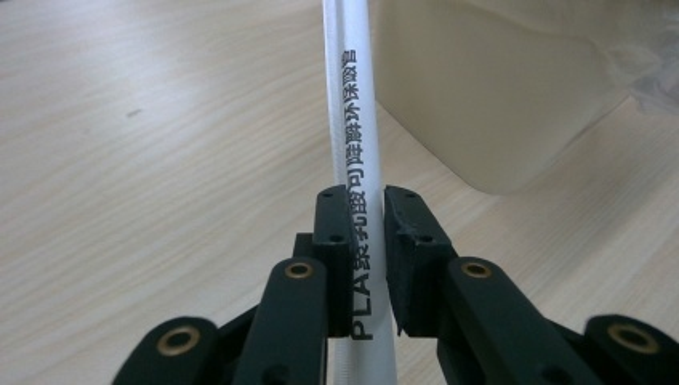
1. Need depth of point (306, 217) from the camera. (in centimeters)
21.3
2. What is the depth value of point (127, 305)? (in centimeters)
18.0
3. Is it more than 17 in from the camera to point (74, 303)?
No
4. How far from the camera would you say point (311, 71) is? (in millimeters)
285
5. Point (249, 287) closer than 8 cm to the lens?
No
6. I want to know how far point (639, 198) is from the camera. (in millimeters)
236
